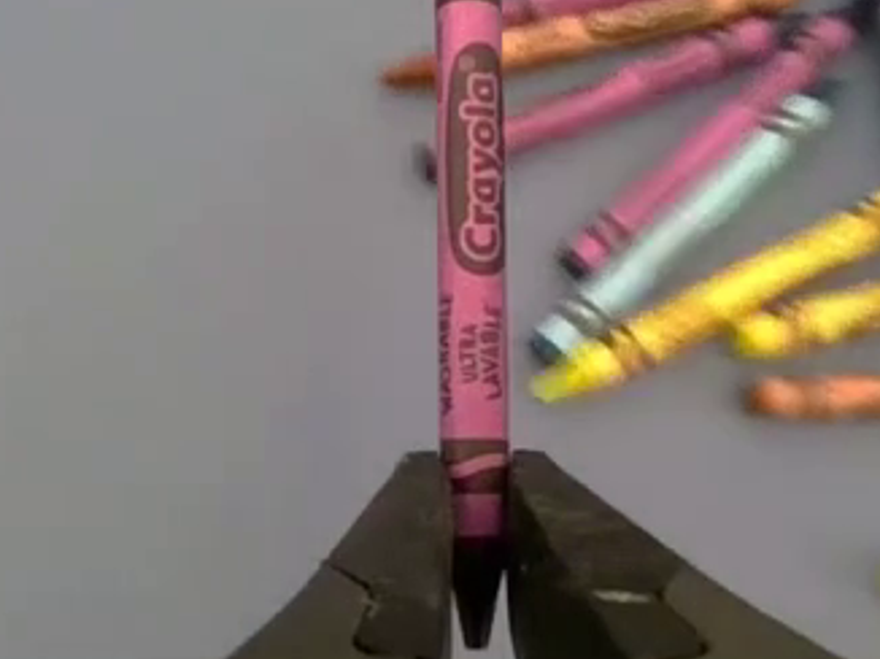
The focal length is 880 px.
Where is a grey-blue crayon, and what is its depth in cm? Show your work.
Position in the image: (619, 287)
Edge pixels: (540, 360), (836, 91)
Apparent size = sqrt((836 - 540)^2 + (360 - 91)^2) = 400 px
Real size ≈ 8.7 cm
Depth = focal length * real size / apparent size = 880 * 8.7 / 400 = 19.1 cm
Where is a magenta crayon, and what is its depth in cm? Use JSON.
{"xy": [821, 36], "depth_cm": 18.7}
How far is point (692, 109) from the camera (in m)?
0.192
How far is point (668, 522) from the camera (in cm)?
18.3
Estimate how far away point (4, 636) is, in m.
0.181
